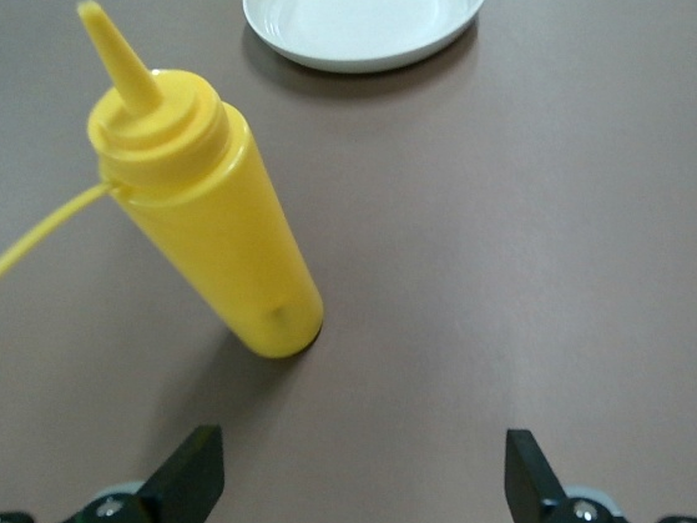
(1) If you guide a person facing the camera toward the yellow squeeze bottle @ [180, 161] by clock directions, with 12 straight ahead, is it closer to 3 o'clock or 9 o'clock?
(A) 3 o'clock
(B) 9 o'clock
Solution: A
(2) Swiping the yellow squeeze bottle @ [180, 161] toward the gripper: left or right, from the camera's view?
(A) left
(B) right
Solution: B
